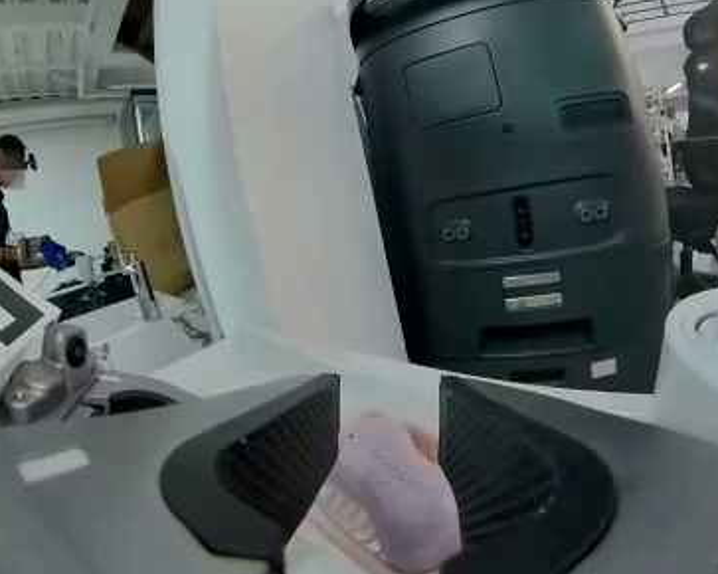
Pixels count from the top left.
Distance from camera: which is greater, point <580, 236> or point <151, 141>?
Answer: point <151, 141>
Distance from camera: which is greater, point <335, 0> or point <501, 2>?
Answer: point <335, 0>
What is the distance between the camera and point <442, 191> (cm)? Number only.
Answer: 48.2
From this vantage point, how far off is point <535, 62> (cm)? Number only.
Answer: 33.5
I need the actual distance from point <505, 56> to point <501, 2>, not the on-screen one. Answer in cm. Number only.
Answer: 10.1
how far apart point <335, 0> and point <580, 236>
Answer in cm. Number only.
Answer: 61.7
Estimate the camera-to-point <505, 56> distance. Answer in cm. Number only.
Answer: 35.0
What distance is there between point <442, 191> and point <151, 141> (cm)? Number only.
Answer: 127.3
